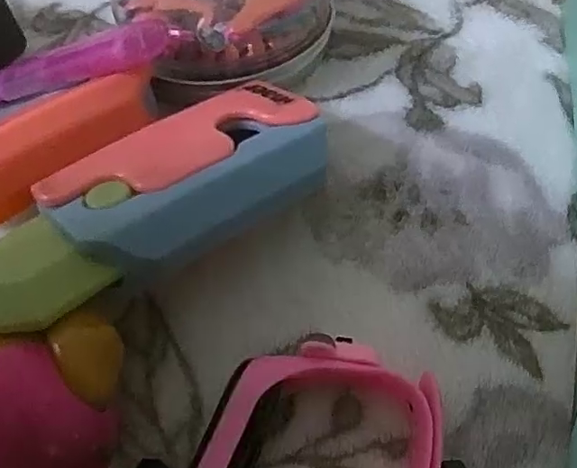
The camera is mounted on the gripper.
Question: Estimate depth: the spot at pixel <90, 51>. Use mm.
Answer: Roughly 140 millimeters from the viewpoint.

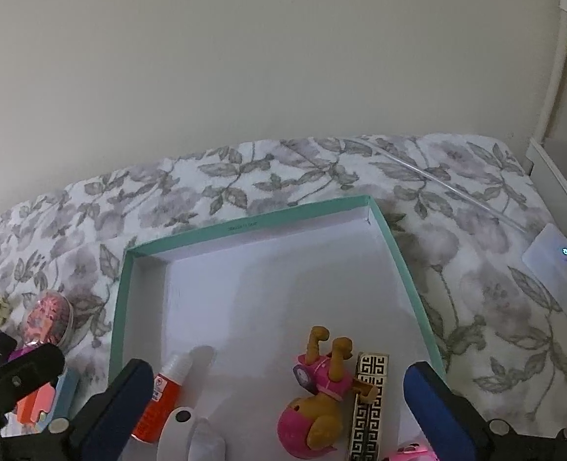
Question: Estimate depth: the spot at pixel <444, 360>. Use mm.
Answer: Roughly 184 millimeters from the viewpoint.

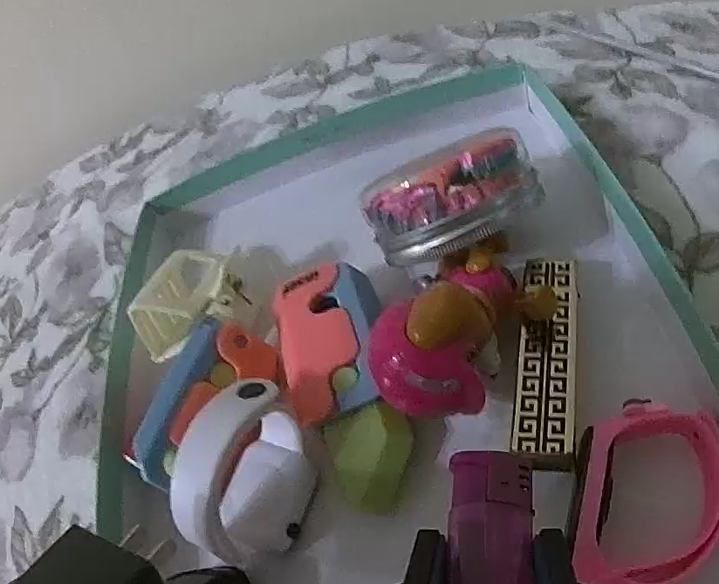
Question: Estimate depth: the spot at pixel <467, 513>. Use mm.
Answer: Roughly 113 millimeters from the viewpoint.

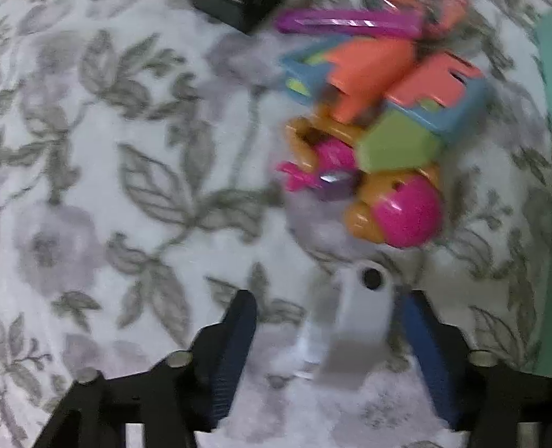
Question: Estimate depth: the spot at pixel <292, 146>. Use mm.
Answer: Roughly 144 millimeters from the viewpoint.

